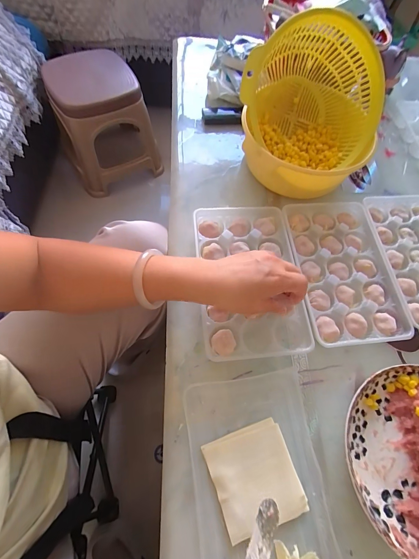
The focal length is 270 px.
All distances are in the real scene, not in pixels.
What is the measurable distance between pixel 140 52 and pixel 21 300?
3.394 ft

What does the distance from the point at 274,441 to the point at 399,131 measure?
2.160 ft

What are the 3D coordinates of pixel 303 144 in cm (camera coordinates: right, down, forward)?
(16.7, -23.7, 47.9)

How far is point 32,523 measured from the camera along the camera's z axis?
30.8 cm

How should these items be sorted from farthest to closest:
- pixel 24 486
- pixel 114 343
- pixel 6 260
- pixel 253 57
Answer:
pixel 114 343
pixel 253 57
pixel 24 486
pixel 6 260

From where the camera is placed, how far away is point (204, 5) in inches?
33.75

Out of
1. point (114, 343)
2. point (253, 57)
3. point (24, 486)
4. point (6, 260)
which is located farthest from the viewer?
point (114, 343)

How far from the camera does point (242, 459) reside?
0.294m

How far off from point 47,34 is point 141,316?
110.9 centimetres

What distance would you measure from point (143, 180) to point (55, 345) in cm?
71.9

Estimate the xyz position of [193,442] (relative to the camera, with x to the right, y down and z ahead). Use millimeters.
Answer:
(-18, 185, 304)

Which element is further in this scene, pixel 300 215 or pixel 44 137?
pixel 44 137

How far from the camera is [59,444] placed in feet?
1.223

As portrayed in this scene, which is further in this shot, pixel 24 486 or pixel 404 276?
pixel 404 276

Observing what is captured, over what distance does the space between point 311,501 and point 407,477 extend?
0.116 metres

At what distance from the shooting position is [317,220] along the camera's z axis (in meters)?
0.431

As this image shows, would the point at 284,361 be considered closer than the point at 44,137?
Yes

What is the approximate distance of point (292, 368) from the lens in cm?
33.5

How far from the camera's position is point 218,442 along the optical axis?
0.303m

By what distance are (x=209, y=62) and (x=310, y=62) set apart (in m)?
0.246

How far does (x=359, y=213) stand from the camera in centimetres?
43.8

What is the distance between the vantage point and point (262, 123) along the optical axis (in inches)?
18.17

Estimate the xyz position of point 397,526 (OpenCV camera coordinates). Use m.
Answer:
(0.198, 0.260, 0.274)
